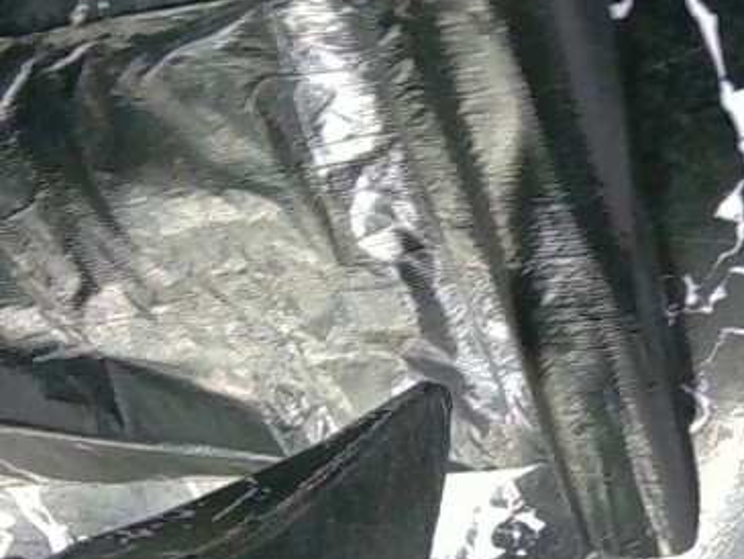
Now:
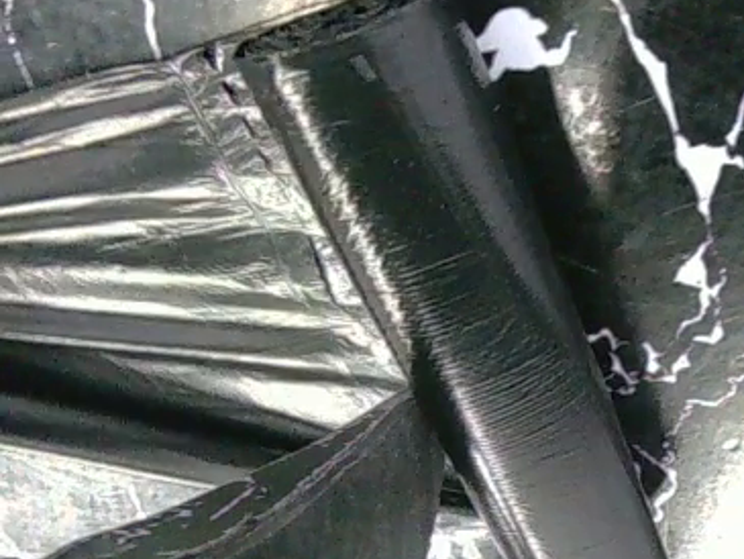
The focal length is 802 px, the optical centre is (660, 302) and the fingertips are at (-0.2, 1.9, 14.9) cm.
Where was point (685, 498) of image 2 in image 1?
[716, 426]
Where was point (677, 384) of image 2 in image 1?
[714, 314]
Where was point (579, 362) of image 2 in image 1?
[650, 300]
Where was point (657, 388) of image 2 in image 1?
[695, 319]
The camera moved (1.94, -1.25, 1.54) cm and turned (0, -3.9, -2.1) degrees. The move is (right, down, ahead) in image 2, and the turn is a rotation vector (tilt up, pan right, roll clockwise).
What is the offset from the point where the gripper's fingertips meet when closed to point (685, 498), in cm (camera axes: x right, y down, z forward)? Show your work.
Match in image 1: (716, 426)
Lens distortion: small
Without the rotation = (716, 426) rotated by (0, 3.9, 2.1) degrees = (767, 430)
Shift in x = 767 − 685 = 82 px
Pixels from centre = 767 − 660 = 107 px
Depth = (focal length × move right − pixels from centre × move ahead) ÷ shift = (802 × 1.94 − 107 × 1.54) ÷ 82 = (1555.88 − 164.78) ÷ 82 = 1391.1 ÷ 82 = 17.0 cm
Right of the camera = (x − centre x) × depth ÷ focal length = (685 − 660) × 17.0 ÷ 802 = 0.5 cm
Down from the camera = (y − centre y) × depth ÷ focal length = (498 − 302) × 17.0 ÷ 802 = 4.2 cm
From the fingertips = (right, down, depth) − fingertips = (0.5, 4.2, 17.0) − (-0.2, 1.9, 14.9) = (0.7, 2.3, 2.1) cm
Between the fingers? no
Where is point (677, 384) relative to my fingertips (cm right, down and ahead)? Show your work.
Match in image 1: (714, 314)
Lens distortion: small
Without the rotation = (714, 314) rotated by (0, 3.9, 2.1) degrees = (769, 317)
Shift in x = 769 − 677 = 92 px
Pixels from centre = 769 − 660 = 109 px
Depth = (focal length × move right − pixels from centre × move ahead) ÷ shift = (802 × 1.94 − 109 × 1.54) ÷ 92 = (1555.88 − 167.86) ÷ 92 = 1388.02 ÷ 92 = 15.1 cm
Right of the camera = (x − centre x) × depth ÷ focal length = (677 − 660) × 15.1 ÷ 802 = 0.3 cm
Down from the camera = (y − centre y) × depth ÷ focal length = (384 − 302) × 15.1 ÷ 802 = 1.5 cm
From the fingertips = (right, down, depth) − fingertips = (0.3, 1.5, 15.1) − (-0.2, 1.9, 14.9) = (0.5, -0.4, 0.2) cm
Between the fingers? yes
